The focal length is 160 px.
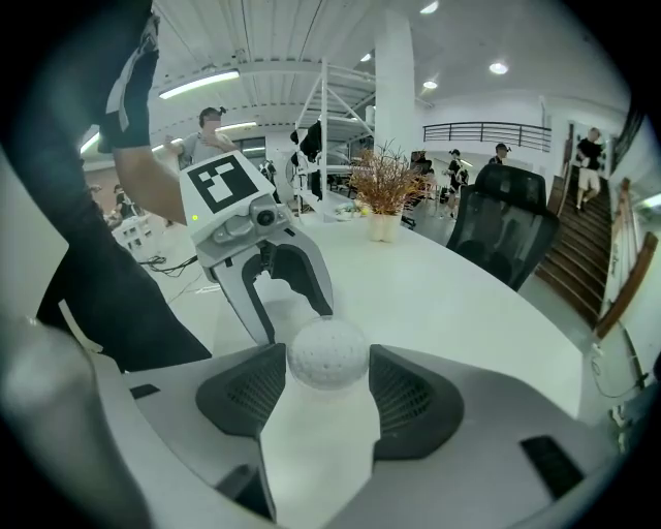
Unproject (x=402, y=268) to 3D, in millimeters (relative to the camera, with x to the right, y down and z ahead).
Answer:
(173, 0, 340)

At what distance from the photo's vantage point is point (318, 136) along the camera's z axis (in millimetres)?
1034

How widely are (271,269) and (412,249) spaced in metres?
0.39

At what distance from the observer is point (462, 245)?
64.6cm

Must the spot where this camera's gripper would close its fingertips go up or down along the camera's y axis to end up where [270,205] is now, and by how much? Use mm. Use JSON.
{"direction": "up", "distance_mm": 112}

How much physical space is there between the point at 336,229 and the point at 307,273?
40.2cm

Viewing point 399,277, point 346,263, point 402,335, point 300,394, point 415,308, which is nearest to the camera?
point 300,394

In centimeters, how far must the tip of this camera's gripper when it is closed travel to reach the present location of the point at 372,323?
14.0

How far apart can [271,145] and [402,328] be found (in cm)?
535.5

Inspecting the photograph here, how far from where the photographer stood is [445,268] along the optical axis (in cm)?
33.5

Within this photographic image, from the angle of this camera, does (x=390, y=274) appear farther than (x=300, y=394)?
Yes

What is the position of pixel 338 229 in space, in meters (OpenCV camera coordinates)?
(0.037, -0.138, 0.549)

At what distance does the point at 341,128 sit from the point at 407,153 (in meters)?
0.61

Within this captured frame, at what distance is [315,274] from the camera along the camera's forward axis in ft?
0.54

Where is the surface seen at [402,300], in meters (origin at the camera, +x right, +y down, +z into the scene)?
(0.133, 0.057, 0.259)

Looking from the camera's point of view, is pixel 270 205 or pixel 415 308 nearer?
pixel 270 205

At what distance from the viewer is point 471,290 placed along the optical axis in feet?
0.86

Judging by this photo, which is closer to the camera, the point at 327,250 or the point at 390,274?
the point at 390,274

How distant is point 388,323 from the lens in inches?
8.68

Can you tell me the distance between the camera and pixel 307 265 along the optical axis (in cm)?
17.0

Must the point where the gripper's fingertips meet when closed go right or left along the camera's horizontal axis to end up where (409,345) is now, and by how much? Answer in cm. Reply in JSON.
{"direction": "right", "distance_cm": 11.9}

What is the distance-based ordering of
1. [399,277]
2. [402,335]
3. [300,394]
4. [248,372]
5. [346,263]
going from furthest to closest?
[346,263] → [399,277] → [402,335] → [300,394] → [248,372]

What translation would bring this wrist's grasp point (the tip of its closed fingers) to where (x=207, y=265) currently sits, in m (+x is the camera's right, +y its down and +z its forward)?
(-0.106, -0.056, 0.018)

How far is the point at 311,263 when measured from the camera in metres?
0.17

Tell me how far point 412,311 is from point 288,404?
223 mm

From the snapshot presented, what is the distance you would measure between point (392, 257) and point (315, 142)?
1264 millimetres

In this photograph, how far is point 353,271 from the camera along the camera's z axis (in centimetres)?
33.6
